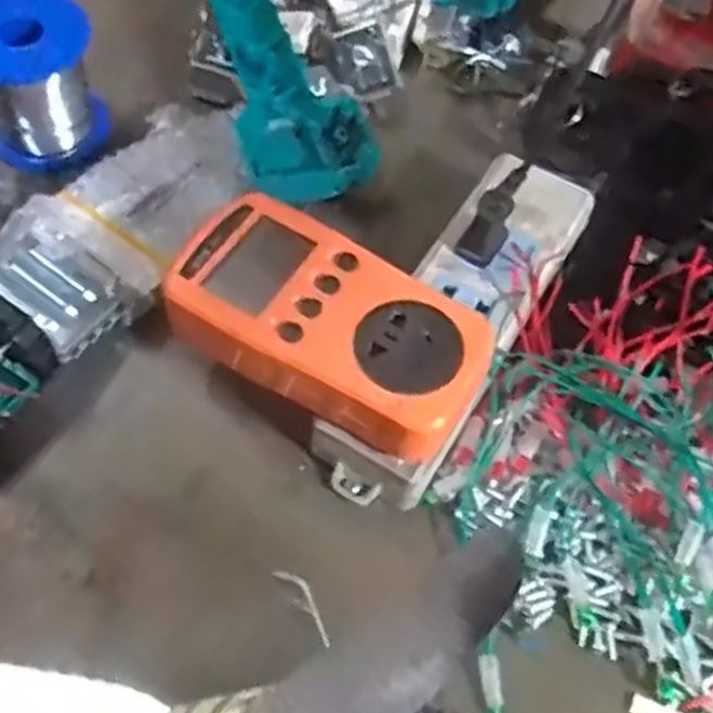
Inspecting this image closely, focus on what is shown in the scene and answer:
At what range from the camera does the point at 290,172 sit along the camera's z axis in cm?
42.5

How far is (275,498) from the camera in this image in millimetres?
361

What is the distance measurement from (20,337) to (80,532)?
83 mm

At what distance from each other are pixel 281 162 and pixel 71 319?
0.436ft

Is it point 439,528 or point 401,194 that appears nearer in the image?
point 439,528

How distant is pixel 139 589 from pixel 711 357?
0.26m

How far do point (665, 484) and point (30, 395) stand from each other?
0.27m

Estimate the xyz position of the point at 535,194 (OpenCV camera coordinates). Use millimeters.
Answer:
(85, -78, 411)

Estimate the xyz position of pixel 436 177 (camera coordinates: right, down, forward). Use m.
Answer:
(0.043, -0.096, 0.462)

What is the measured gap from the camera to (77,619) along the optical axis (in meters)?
0.33

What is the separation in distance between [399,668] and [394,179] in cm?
32.6

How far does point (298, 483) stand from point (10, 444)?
0.12 metres

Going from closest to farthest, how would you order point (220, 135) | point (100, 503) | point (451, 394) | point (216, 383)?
point (451, 394), point (100, 503), point (216, 383), point (220, 135)

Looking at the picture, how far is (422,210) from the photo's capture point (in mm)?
448

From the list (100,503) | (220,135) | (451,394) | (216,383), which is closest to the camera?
(451,394)

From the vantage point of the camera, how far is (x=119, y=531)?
1.145 feet

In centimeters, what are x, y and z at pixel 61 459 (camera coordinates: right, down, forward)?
(-12.5, 4.3, 36.2)

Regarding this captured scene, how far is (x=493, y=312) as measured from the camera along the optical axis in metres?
0.38

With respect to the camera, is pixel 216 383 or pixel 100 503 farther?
pixel 216 383

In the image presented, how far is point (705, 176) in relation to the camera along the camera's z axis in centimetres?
45.6

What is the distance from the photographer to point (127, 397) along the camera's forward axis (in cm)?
37.7

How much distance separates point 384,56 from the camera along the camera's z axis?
1.463 ft
